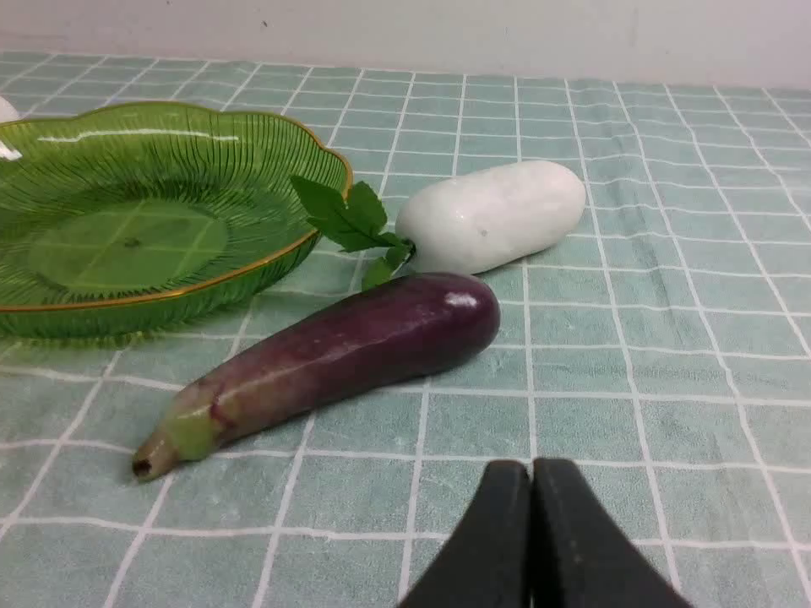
Query: Looking at this picture, how long is the eggplant at (412, 326)? Tell me briefly.
Result: Somewhere around 152mm.
Query: What's the as-the-crow-flies distance from the eggplant at (412, 326) to the green plate at (127, 216)? Tell me briefly.
Result: 240mm or so.
Query: Does the eggplant at (412, 326) fit in 80mm of space side to side?
Result: yes
Query: which one closer to camera, the eggplant at (412, 326) or the green plate? Tell me briefly.
Result: the eggplant
